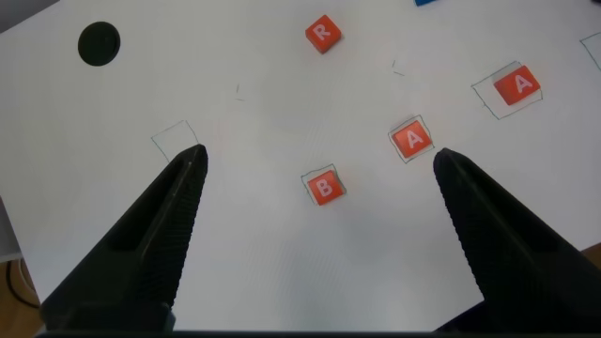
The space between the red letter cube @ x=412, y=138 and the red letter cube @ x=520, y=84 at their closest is 0.094 m.
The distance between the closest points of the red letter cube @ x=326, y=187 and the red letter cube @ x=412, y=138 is 0.074 m.
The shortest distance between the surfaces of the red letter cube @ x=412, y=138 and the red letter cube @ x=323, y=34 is 0.122 m.
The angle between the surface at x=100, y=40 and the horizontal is 0 deg.
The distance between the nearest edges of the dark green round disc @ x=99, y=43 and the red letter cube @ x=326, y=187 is 0.294 m.
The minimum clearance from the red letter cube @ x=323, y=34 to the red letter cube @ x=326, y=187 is 0.133 m.
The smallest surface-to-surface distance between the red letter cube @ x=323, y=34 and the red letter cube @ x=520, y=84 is 0.178 m.
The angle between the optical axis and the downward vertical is 6 deg.
